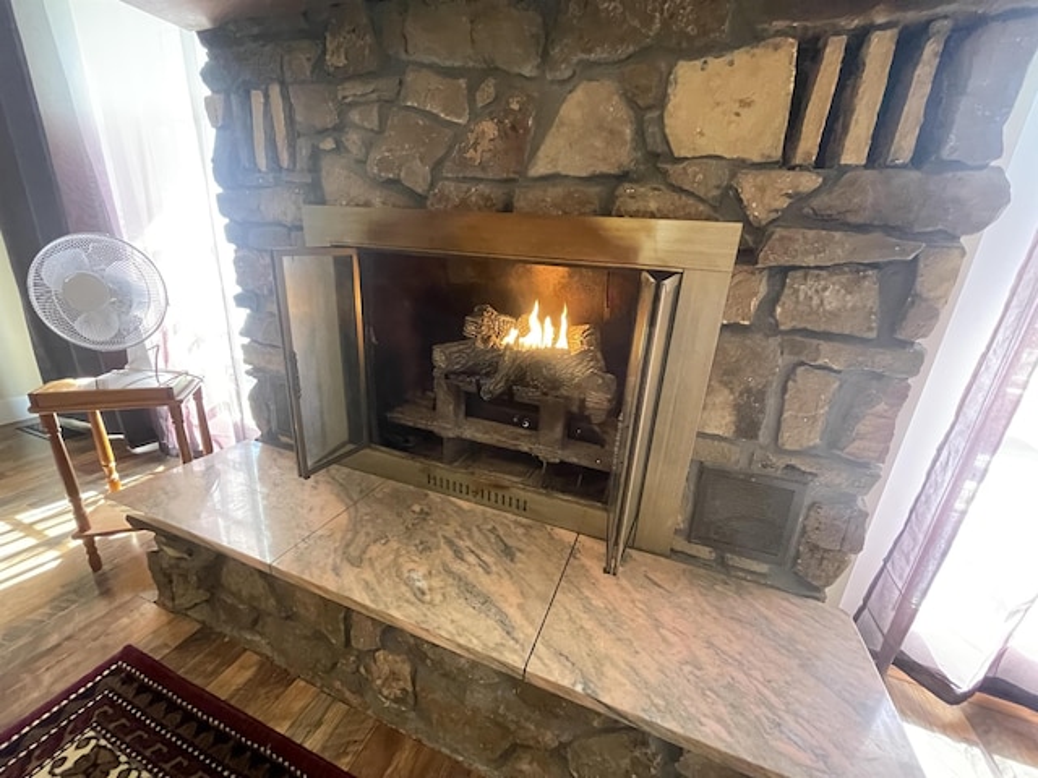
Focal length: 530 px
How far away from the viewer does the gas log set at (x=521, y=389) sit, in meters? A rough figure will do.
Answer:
1.35
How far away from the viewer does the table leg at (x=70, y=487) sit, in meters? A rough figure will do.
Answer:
1.54
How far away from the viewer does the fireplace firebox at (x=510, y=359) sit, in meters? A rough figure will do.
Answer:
1.33
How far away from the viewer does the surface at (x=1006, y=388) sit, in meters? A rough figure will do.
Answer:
1.10
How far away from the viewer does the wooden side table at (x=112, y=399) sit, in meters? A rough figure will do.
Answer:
1.53
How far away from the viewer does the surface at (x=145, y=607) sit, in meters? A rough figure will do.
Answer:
1.49
